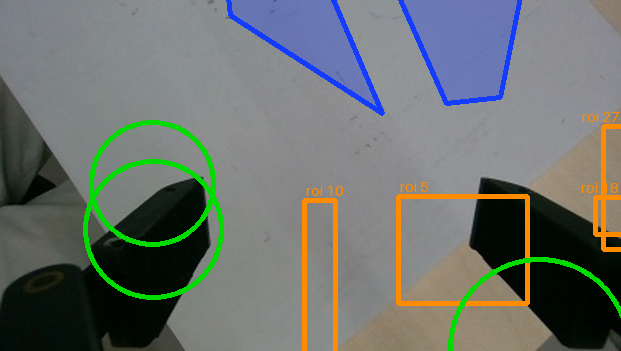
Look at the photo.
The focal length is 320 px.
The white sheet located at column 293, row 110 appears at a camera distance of eleven inches.
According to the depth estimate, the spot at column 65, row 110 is eleven inches from the camera.
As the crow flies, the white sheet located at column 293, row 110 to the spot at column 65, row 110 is eight inches.
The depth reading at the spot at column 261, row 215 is ten inches.
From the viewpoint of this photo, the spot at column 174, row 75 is eleven inches away.
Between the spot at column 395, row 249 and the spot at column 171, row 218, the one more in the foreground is the spot at column 171, row 218.
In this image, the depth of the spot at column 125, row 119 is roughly eleven inches.
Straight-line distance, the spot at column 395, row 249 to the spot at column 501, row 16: ten inches.
